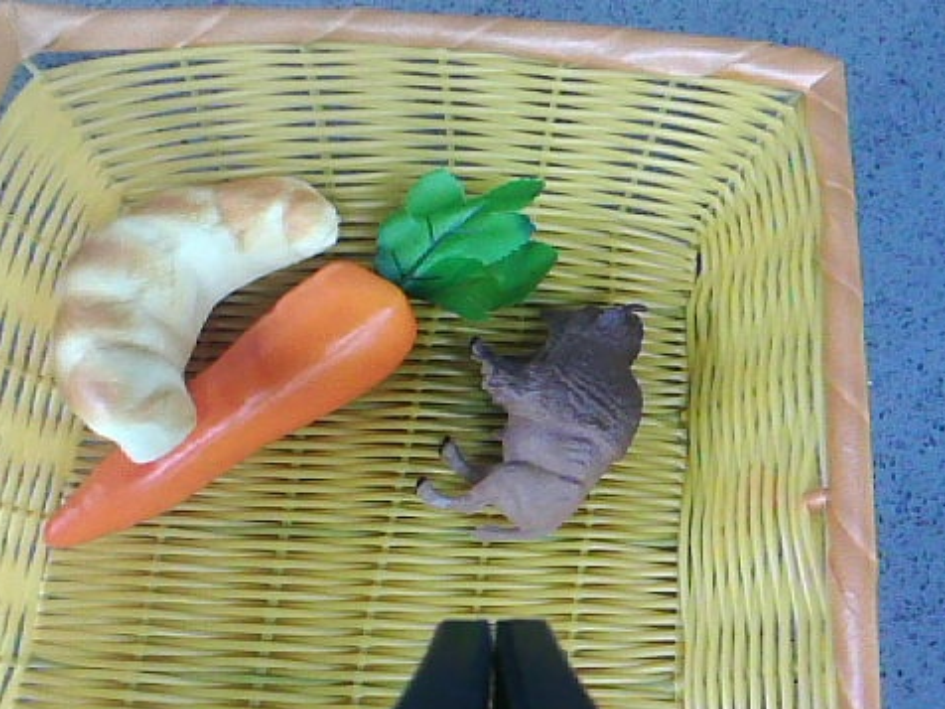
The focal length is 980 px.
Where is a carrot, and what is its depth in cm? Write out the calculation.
Pixel: (342, 328)
Edge pixels: (49, 541), (399, 290)
Size in pixels = √((399 - 49)² + (541 - 290)²) = 431 px
Real size ≈ 14.2 cm
Distance from the camera = focal length · real size / size in pixels = 980 · 14.2 / 431 = 32.3 cm
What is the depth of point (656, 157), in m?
0.350
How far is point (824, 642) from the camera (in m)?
0.275
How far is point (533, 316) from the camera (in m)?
0.356
